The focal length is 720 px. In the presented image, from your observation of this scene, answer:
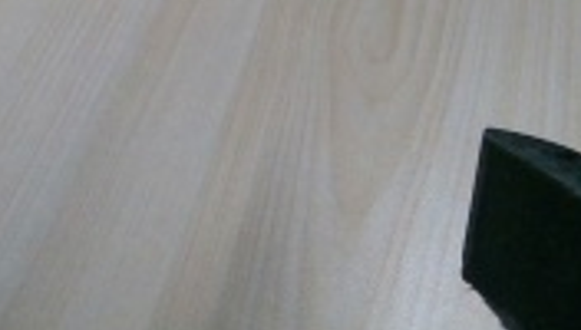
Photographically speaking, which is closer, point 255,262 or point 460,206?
point 255,262

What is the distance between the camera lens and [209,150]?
7.11 inches

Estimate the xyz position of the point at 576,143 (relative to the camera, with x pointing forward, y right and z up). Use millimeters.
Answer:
(207, 75, 6)

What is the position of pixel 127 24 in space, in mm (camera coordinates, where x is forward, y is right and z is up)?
(197, -46, 40)

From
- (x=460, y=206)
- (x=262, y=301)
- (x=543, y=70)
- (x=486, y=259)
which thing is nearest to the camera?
(x=486, y=259)

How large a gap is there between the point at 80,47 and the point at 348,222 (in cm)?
8.5

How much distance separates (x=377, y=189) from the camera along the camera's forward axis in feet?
0.608

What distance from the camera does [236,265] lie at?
166 mm

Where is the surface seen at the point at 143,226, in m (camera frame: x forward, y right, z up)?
(0.166, -0.035, -0.014)

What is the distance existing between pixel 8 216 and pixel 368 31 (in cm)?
11.5

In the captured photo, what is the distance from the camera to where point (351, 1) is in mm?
219

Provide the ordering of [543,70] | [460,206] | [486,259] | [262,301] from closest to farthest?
[486,259]
[262,301]
[460,206]
[543,70]

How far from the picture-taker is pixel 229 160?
18.0 centimetres

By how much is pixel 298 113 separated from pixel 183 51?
36 mm

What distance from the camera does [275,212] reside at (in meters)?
0.175

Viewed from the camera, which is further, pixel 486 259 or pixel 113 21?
pixel 113 21

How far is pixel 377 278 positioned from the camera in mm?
172

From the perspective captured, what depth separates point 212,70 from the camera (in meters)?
0.195

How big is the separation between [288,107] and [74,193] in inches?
2.42

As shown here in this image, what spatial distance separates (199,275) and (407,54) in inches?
3.63

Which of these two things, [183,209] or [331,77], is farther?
[331,77]

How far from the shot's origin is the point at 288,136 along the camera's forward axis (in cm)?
18.8

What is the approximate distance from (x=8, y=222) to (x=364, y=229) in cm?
8.5
